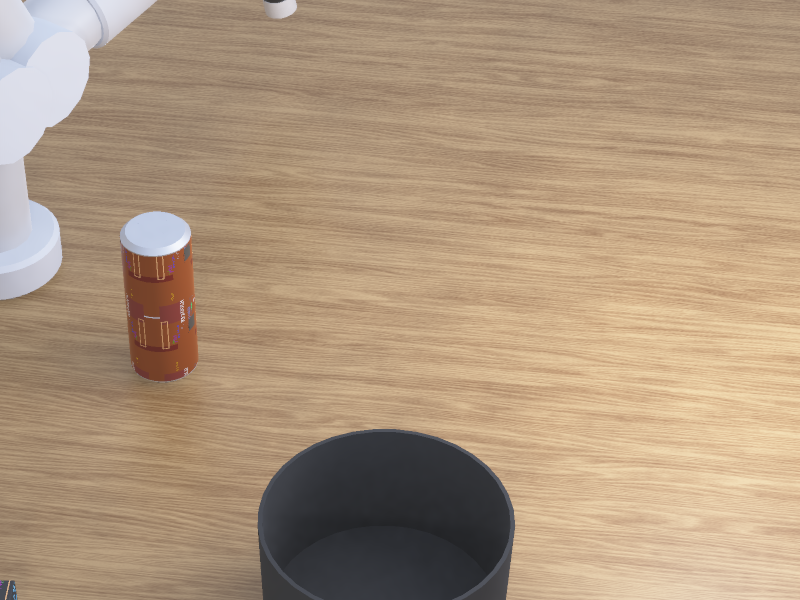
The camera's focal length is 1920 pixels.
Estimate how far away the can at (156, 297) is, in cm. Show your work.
Physical size ≈ 5.2 cm
Endpoints: (125, 299), (194, 295)
Size in pixels = √((194 − 125)² + (299 − 295)²) = 69 px
Depth = focal length × physical size / size in pixels = 1920 × 5.2 / 69 = 144.7 cm
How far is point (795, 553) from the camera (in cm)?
137.8
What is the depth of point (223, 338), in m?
1.545
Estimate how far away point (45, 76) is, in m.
1.497
